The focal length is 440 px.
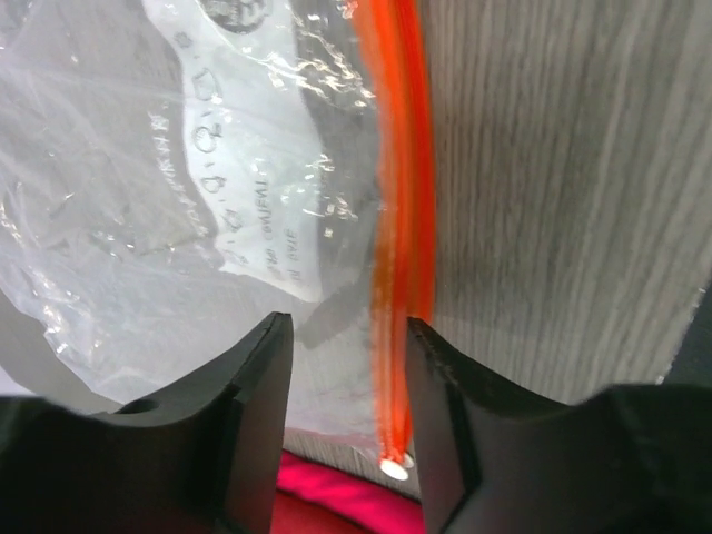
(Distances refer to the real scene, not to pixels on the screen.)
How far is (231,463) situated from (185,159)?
0.414 ft

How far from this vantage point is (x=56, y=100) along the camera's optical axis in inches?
7.15

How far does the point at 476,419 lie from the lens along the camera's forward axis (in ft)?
0.211

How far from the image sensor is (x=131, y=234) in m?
0.211

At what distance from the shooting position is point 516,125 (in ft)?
0.351

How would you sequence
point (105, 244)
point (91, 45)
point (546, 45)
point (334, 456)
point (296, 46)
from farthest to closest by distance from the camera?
point (334, 456), point (105, 244), point (91, 45), point (296, 46), point (546, 45)

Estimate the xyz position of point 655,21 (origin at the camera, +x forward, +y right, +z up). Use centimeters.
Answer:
(8.4, 5.8, 4.8)

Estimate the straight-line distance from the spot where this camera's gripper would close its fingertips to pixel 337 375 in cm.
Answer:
6.4

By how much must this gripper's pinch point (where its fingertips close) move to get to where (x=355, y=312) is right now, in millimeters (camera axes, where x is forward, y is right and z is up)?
(19, 3, 2)

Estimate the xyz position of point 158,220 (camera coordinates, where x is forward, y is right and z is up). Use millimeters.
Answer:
(195, -89, 22)

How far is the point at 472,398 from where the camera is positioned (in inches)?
2.99

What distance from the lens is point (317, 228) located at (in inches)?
5.89

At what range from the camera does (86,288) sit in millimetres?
260

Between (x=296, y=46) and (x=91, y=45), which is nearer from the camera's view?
(x=296, y=46)

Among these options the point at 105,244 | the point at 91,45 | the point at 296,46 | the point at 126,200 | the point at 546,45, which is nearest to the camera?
the point at 546,45

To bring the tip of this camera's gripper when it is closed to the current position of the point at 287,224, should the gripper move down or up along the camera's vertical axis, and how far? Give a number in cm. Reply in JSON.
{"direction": "up", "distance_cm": 3.4}

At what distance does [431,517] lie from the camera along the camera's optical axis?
9.6 centimetres

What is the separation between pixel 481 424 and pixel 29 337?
525 mm

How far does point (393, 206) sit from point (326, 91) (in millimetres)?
38

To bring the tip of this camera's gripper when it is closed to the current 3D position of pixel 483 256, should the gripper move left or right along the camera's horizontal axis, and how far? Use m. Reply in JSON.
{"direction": "right", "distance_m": 0.042}

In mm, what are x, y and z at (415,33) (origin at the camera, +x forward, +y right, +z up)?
(104, 14, 57)

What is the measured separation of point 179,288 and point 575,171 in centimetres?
18.7

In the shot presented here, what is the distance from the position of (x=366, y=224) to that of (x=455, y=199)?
0.097ft

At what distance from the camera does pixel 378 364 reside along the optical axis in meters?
0.180

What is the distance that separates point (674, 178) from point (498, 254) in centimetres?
4.7

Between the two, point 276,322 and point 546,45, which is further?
point 276,322
